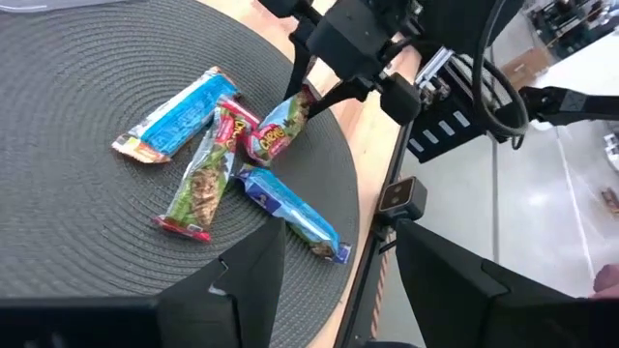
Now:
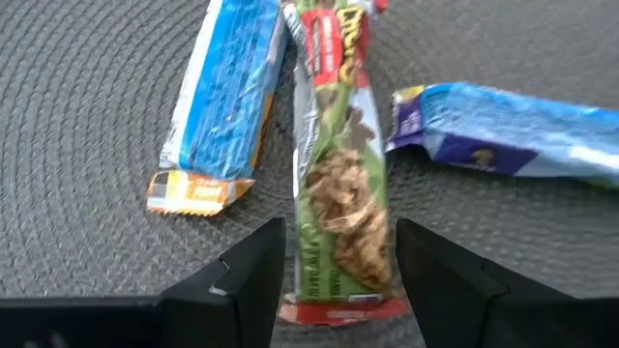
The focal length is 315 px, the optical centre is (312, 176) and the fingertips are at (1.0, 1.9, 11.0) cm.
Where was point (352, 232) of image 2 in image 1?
[203, 200]
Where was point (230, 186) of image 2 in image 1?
[161, 156]
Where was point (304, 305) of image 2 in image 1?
[167, 222]
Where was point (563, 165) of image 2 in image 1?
[287, 214]
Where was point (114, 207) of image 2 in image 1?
[90, 136]
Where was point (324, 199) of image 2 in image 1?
[197, 183]
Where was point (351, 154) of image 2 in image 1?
[216, 172]
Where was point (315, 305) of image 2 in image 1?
[172, 224]
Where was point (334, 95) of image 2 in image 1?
[220, 148]
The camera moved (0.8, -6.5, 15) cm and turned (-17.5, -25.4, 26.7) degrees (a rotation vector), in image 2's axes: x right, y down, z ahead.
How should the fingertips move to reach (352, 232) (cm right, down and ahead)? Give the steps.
Same point in image 1: (203, 200)
Lens distortion: small
With the camera's turn undone = (203, 200) rotated by (17.5, 25.4, -26.7) degrees = (342, 119)
Shift in y = 119 - 232 = -113 px
Pixels from centre = 119 - 176 = -57 px
Depth = (focal length × move down - pixels from centre × move ahead) / shift = (315 × (-6.5) - (-57) × 15) / (-113) = (-2047.5 - (-855)) / (-113) = -1192.5 / (-113) = 10.6 cm
Right of the camera = (x - centre x) × depth / focal length = (352 - 312) × 10.6 / 315 = 1.3 cm
Down from the camera = (y - centre y) × depth / focal length = (232 - 176) × 10.6 / 315 = 1.9 cm
Offset = (right, down, depth) - fingertips = (1.3, 1.9, 10.6) - (1.0, 1.9, 11.0) = (0.3, 0.0, -0.4) cm
Between the fingers? yes
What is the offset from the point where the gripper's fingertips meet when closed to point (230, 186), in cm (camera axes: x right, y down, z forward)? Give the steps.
Same point in image 1: (161, 156)
Lens distortion: small
With the camera's turn undone = (161, 156) rotated by (17.5, 25.4, -26.7) degrees = (289, 100)
Shift in y = 100 - 186 = -86 px
Pixels from centre = 100 - 176 = -76 px
Depth = (focal length × move down - pixels from centre × move ahead) / shift = (315 × (-6.5) - (-76) × 15) / (-86) = (-2047.5 - (-1140)) / (-86) = -907.5 / (-86) = 10.6 cm
Right of the camera = (x - centre x) × depth / focal length = (230 - 312) × 10.6 / 315 = -2.8 cm
Down from the camera = (y - centre y) × depth / focal length = (186 - 176) × 10.6 / 315 = 0.3 cm
Offset = (right, down, depth) - fingertips = (-2.8, 0.3, 10.6) - (1.0, 1.9, 11.0) = (-3.8, -1.6, -0.4) cm
Between the fingers? maybe
